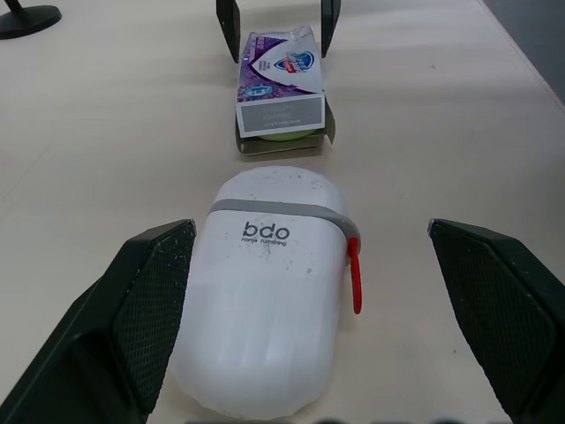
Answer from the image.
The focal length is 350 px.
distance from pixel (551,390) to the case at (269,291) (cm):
8
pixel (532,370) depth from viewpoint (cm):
6
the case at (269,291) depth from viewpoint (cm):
13
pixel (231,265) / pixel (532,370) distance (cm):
10
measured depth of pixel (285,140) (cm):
23
